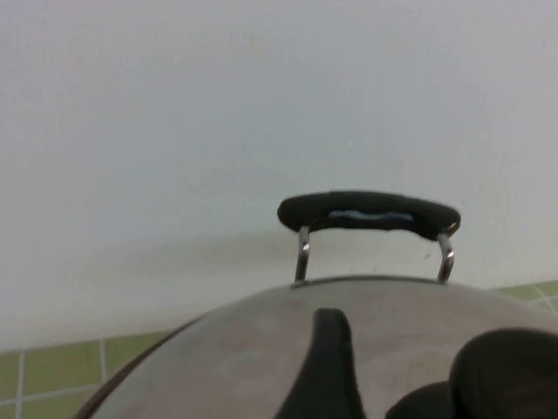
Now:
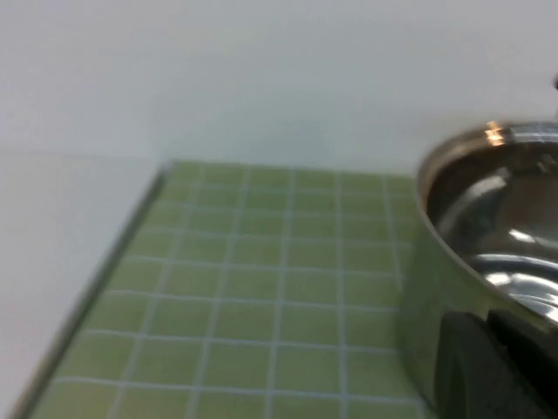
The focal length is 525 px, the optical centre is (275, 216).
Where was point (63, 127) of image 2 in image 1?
out of view
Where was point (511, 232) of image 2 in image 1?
out of view
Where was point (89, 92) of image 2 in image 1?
out of view
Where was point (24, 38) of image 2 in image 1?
out of view
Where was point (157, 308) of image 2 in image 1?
out of view
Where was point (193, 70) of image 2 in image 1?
out of view
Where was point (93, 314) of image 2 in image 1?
out of view
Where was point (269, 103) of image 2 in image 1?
out of view
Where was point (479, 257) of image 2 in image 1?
out of view
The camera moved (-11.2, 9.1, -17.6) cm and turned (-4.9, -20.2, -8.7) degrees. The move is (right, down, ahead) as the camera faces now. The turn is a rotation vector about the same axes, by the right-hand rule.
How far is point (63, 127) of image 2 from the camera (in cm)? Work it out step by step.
In image 1: out of view, so can't triangulate
Depth by eye ≈ 62.0 cm
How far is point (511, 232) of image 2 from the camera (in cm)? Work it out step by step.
In image 1: out of view, so can't triangulate
Depth by eye ≈ 44.3 cm
